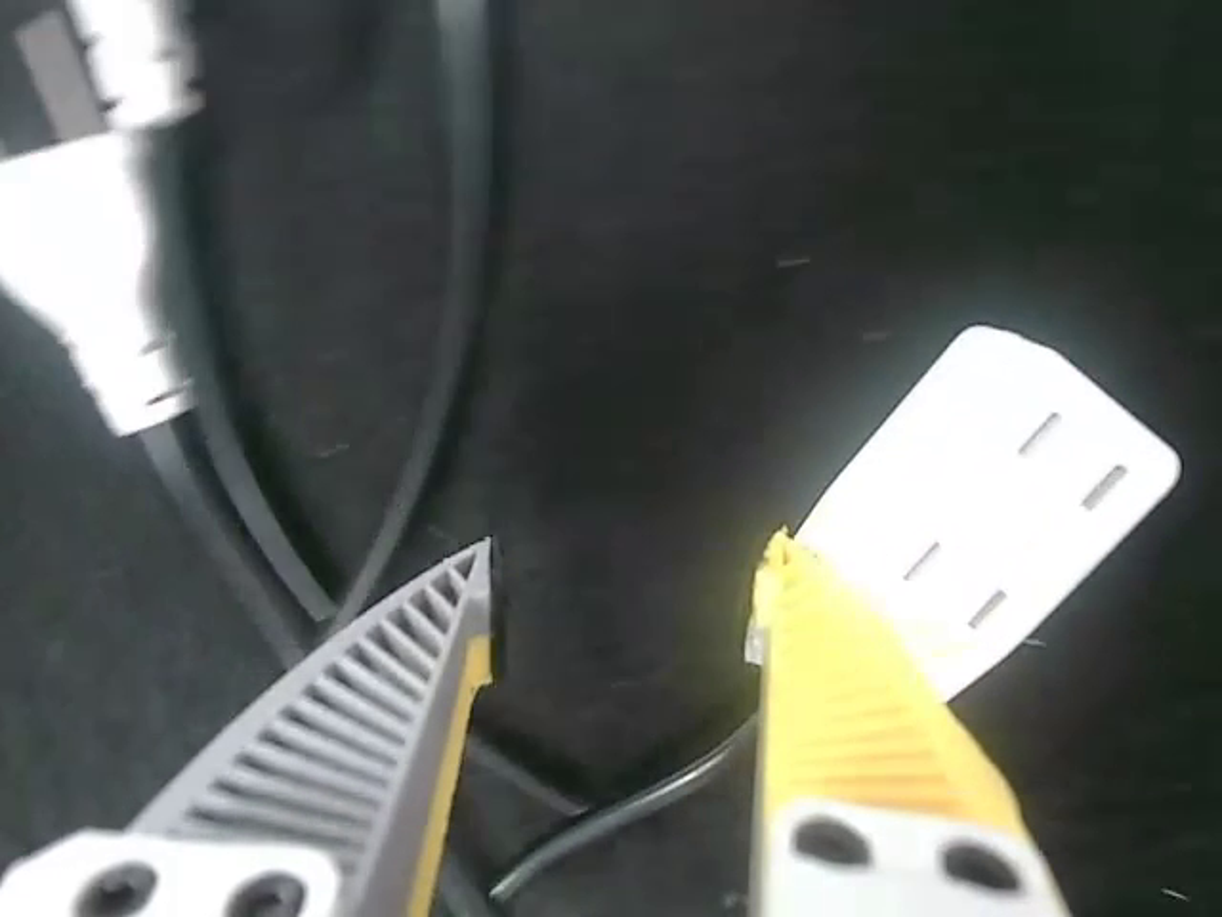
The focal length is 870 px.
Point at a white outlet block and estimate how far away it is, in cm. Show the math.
Location: (974, 501)
Edges: (882, 599), (1093, 384)
Size in pixels = sqrt((1093 - 882)^2 + (599 - 384)^2) = 301 px
Physical size ≈ 4.2 cm
Distance from the camera = focal length * physical size / size in pixels = 870 * 4.2 / 301 = 12.1 cm
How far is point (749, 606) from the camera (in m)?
0.137
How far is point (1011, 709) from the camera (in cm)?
14.1
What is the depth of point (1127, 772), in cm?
14.3
